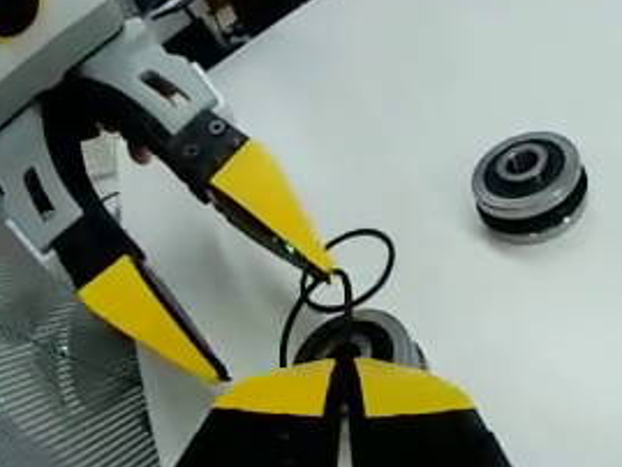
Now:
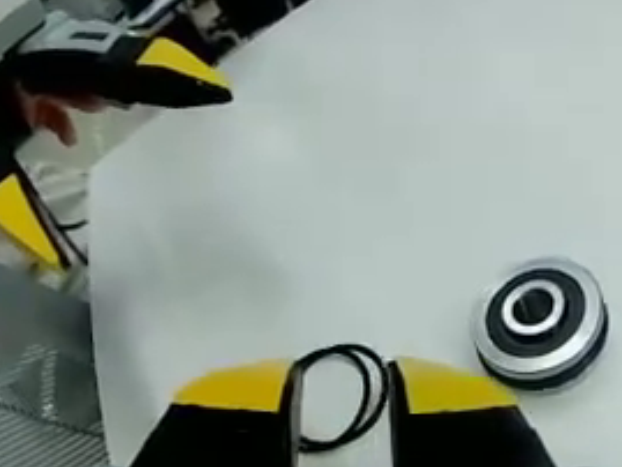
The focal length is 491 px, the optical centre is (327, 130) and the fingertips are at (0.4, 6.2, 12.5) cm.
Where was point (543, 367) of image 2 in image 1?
[526, 205]
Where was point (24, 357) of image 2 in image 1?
[56, 304]
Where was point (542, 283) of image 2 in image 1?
[531, 146]
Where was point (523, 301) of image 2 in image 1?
[515, 159]
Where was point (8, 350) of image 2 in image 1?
[40, 296]
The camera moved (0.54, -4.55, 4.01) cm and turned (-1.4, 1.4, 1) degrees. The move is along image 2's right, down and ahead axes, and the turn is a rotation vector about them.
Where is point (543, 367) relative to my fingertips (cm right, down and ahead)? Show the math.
In image 1: (526, 205)
Lens distortion: too large to triangulate
Estimated depth ≈ 11.6 cm
Right of the camera ≈ 6.0 cm
Down from the camera ≈ 6.6 cm
From the fingertips = (right, down, depth) − fingertips = (6.0, 6.6, 11.6) − (0.4, 6.2, 12.5) = (5.6, 0.4, -0.9) cm
Would the fingertips close on that exact spot? no
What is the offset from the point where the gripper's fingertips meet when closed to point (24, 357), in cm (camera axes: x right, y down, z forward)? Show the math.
In image 1: (56, 304)
Lens distortion: too large to triangulate
Estimated depth ≈ 22.6 cm
Right of the camera ≈ -17.9 cm
Down from the camera ≈ 13.4 cm
From the fingertips = (right, down, depth) − fingertips = (-17.9, 13.4, 22.6) − (0.4, 6.2, 12.5) = (-18.3, 7.2, 10.1) cm
Would the fingertips close on that exact spot? no
